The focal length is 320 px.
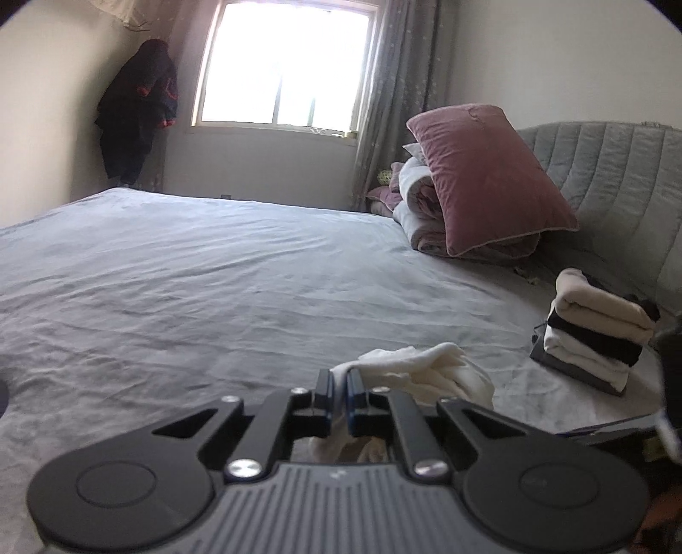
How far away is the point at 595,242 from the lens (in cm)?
72.5

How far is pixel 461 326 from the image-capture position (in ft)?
1.683

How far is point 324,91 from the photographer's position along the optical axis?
7.265 ft

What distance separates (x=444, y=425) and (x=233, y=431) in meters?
0.062

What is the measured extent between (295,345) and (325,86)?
2554 mm

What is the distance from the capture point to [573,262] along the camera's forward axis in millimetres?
826

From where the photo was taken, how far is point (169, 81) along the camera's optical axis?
1.729m

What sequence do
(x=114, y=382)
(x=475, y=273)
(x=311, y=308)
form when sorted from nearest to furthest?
(x=114, y=382) < (x=311, y=308) < (x=475, y=273)

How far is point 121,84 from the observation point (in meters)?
1.484

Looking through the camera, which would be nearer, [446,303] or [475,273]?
[446,303]

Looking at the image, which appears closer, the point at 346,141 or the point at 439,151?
the point at 439,151

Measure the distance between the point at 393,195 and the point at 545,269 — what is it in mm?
1120

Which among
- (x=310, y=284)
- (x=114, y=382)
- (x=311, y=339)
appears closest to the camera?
(x=114, y=382)

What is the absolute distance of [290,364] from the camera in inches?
13.88

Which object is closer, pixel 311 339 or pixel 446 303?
pixel 311 339

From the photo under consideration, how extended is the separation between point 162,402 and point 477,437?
10.94 inches

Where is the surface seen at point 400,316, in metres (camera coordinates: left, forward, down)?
(-0.101, 0.516, 0.028)

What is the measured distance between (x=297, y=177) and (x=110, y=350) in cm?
225.3

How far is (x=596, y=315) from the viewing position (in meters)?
0.367

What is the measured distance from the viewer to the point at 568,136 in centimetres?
89.1

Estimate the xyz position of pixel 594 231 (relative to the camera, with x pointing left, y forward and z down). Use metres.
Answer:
(-0.788, 0.728, -0.211)

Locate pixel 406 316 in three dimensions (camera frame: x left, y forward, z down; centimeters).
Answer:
(-11.3, 52.1, 2.8)

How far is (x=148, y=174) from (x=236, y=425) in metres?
2.622
